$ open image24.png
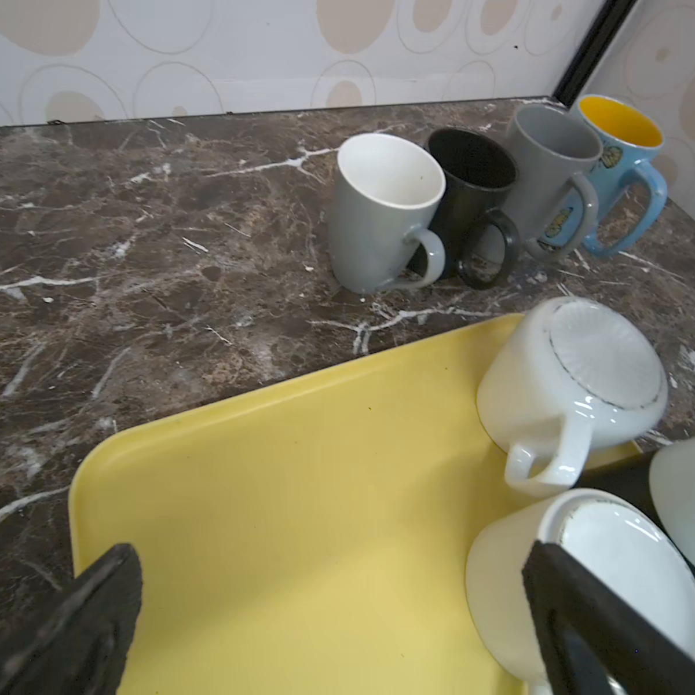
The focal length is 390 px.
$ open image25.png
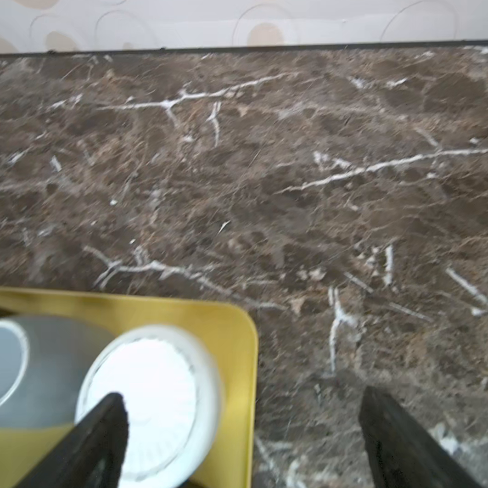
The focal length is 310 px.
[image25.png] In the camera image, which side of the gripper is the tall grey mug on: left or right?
Left.
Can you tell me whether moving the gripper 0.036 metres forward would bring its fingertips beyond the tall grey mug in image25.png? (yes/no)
No.
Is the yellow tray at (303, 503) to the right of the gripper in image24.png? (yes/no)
No.
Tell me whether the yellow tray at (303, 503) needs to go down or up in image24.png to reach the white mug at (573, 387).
Up.
